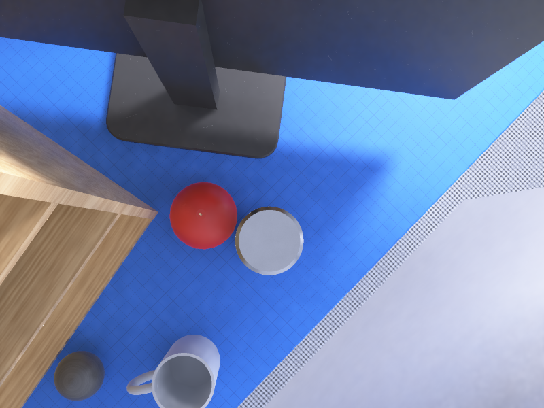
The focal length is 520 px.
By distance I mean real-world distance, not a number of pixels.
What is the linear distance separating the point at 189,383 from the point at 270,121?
0.345 metres

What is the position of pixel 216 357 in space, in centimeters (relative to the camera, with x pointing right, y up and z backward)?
(-6.6, -18.3, -62.7)

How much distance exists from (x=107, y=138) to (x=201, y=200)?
0.551 ft

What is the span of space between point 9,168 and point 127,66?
0.433m

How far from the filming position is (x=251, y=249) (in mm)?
561

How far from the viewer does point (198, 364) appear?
655mm

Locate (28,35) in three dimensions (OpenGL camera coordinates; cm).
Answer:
(-25.7, 17.8, -55.4)

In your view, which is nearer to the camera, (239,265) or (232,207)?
(232,207)

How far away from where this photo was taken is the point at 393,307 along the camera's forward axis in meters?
1.346

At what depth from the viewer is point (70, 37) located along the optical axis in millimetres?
542

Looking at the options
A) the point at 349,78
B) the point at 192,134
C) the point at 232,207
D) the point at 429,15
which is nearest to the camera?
the point at 429,15

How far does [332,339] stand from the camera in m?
1.556

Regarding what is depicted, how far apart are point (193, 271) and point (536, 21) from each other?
0.462m

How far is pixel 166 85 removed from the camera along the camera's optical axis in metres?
0.581

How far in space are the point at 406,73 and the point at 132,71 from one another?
0.345 metres

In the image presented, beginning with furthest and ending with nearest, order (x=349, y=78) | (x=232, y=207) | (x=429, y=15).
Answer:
(x=232, y=207) > (x=349, y=78) > (x=429, y=15)

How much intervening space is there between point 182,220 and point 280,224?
0.384 feet

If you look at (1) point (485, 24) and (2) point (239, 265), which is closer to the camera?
(1) point (485, 24)

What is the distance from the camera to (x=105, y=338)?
65.6cm

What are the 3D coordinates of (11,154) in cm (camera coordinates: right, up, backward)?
(-15.8, 3.0, -32.0)

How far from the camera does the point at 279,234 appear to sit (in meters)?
0.563

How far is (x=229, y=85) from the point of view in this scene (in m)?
0.671

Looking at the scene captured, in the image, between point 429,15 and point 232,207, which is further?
point 232,207
